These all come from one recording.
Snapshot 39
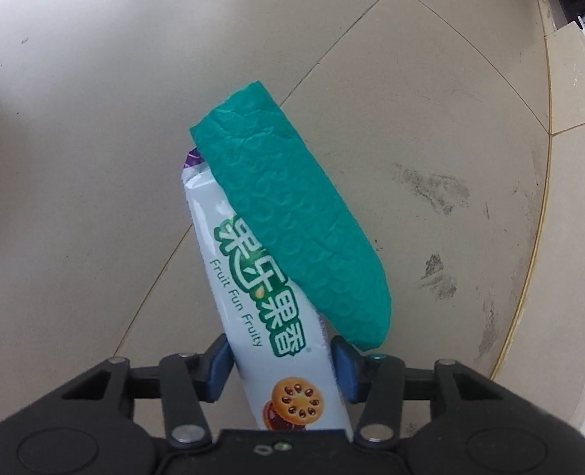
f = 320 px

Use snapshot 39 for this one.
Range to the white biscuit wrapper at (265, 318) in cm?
12.0 cm
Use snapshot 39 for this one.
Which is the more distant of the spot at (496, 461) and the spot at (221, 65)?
The spot at (221, 65)
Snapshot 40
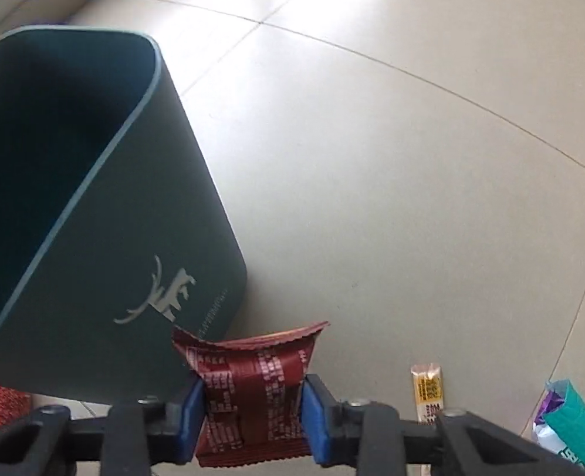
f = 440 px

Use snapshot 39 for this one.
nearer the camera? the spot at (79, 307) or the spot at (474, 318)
The spot at (79, 307)
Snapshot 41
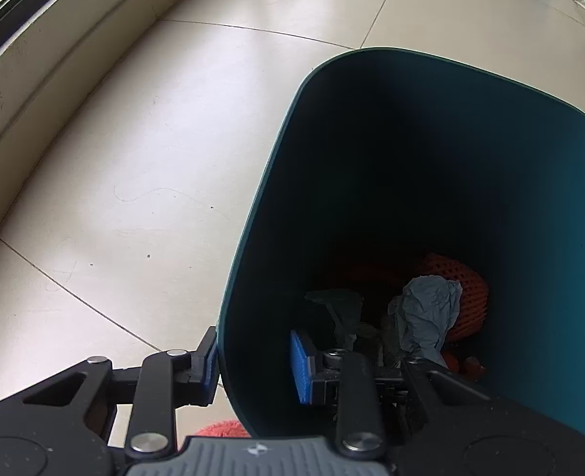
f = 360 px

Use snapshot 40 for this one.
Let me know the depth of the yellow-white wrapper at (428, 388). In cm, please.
39.8 cm
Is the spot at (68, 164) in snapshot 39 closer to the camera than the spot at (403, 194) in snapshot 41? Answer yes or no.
Yes
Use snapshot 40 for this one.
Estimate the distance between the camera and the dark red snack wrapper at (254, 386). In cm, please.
12.3 cm
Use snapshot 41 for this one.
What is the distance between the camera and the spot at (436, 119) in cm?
21.0 cm
